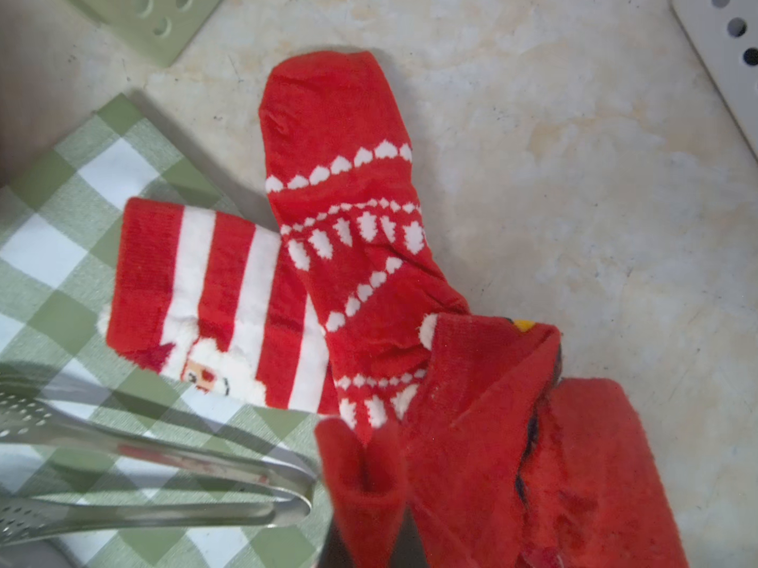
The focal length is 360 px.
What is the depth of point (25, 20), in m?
0.17
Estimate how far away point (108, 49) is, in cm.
17.5
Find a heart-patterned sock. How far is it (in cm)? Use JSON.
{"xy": [349, 194], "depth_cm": 16.6}
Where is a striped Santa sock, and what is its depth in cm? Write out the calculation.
Position in the image: (212, 304)
Endpoints: (115, 280), (319, 327)
Apparent span = √((319 - 115)² + (327 - 280)²) = 209 px
Real span ≈ 9.0 cm
Distance from the camera = focal length × real span / apparent span = 360 × 9.0 / 209 = 15.5 cm
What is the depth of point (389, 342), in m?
0.16
